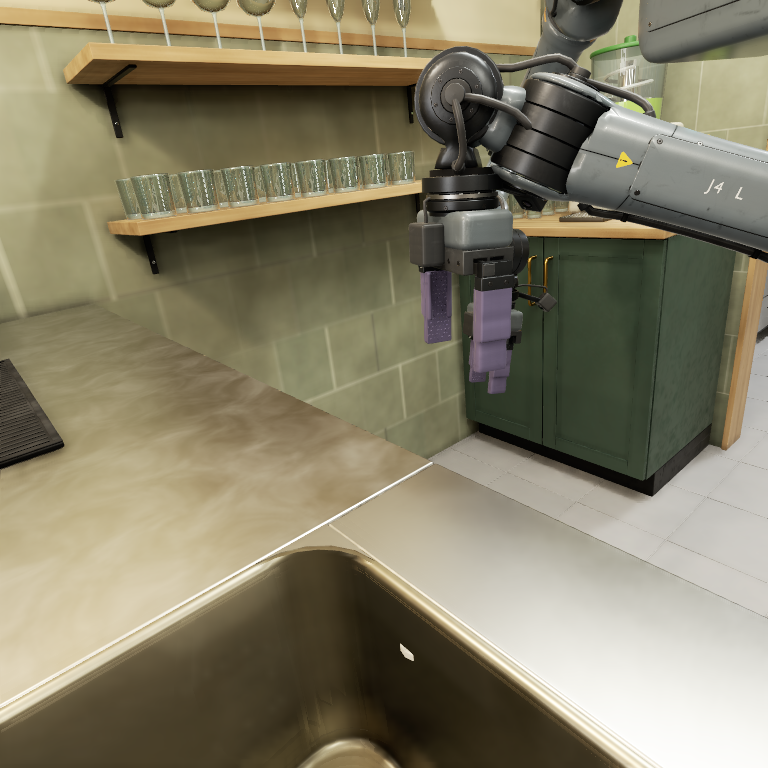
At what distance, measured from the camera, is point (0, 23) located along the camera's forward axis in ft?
3.520

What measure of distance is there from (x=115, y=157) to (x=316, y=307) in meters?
0.684

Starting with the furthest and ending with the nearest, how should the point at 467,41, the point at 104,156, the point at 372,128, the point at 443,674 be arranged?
the point at 467,41, the point at 372,128, the point at 104,156, the point at 443,674

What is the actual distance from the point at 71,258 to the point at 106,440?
90.8 cm

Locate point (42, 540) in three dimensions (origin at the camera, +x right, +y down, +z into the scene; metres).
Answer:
(-0.252, 0.115, 0.391)

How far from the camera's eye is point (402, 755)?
38.6 centimetres

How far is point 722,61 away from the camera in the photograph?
5.559 feet

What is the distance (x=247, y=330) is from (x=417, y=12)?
46.16 inches

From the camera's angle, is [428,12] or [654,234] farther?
[428,12]

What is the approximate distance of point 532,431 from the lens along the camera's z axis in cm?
205.6

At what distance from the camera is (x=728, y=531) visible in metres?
1.644

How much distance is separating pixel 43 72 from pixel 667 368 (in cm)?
181.9

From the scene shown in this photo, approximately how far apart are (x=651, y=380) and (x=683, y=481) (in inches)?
20.72

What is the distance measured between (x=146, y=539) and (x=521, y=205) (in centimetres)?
43.9

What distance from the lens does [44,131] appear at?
1161 mm

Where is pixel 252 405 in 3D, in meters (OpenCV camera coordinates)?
(-0.146, 0.024, 0.588)

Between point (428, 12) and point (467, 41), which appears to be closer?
point (428, 12)

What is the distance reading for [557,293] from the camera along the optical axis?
1.778m

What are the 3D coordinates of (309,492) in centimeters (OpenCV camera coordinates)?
(-5.8, 8.5, 41.3)

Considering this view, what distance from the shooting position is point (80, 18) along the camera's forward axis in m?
1.153

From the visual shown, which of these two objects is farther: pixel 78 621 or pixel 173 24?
pixel 173 24

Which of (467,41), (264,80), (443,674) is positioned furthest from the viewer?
(467,41)

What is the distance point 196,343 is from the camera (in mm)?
1486
